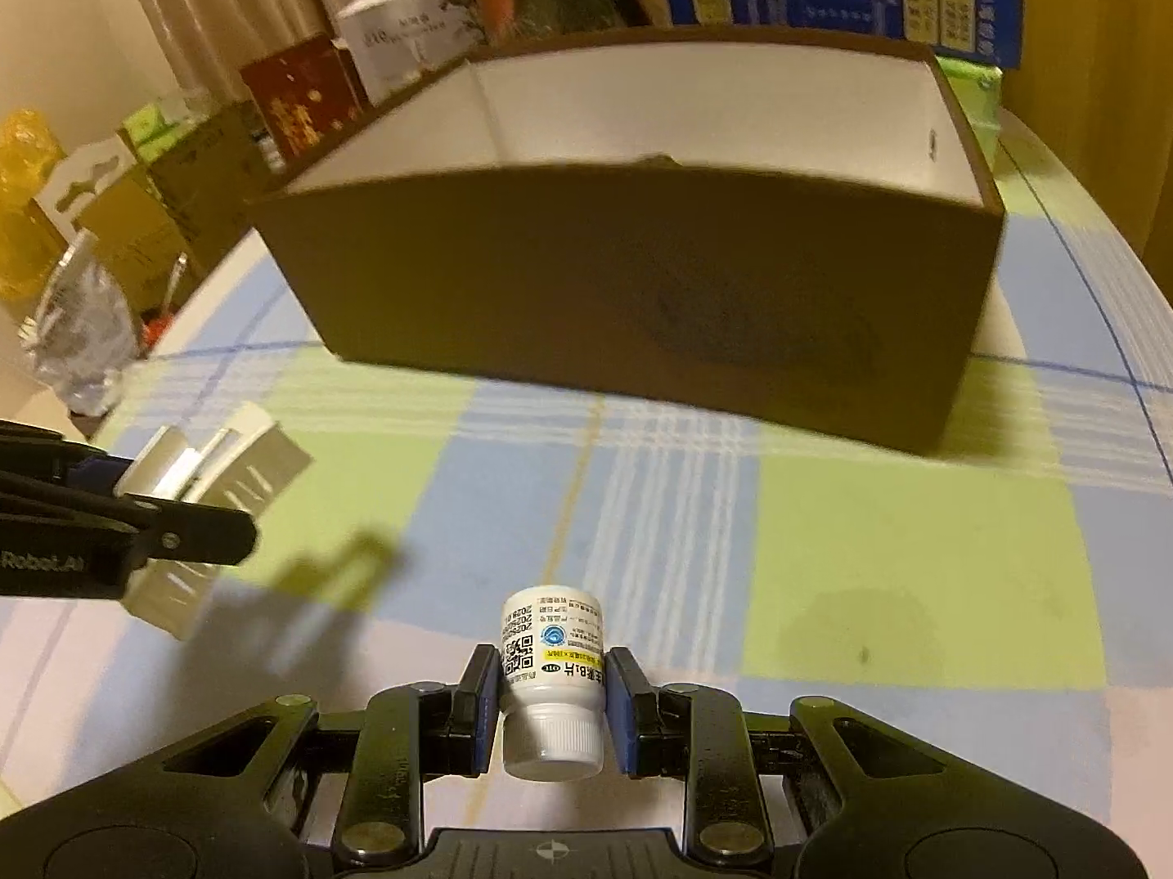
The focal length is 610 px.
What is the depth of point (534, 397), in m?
0.291
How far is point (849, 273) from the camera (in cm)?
17.2
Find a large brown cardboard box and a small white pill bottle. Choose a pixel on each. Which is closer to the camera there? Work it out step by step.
Large brown cardboard box: at (750, 220), depth ≈ 17.3 cm
Small white pill bottle: at (550, 700), depth ≈ 12.4 cm
Comparison: 12.4 < 17.3
Closer to the camera: small white pill bottle
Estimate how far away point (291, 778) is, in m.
0.071
